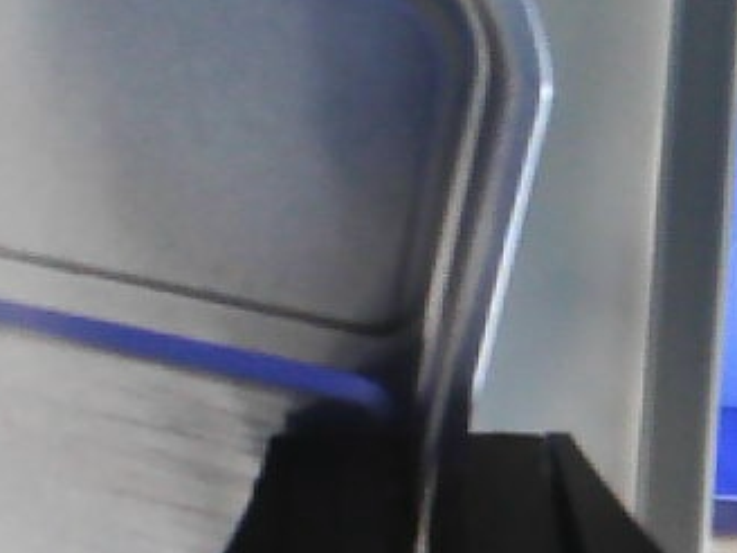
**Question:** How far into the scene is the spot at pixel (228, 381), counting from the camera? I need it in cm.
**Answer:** It's about 12.6 centimetres away.

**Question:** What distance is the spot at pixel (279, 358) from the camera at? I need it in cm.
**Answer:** 12.3 centimetres, roughly.

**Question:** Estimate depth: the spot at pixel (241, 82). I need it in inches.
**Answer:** 4.7 inches.

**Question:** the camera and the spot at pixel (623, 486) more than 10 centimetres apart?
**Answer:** Yes

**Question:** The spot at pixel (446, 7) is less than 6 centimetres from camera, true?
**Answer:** No

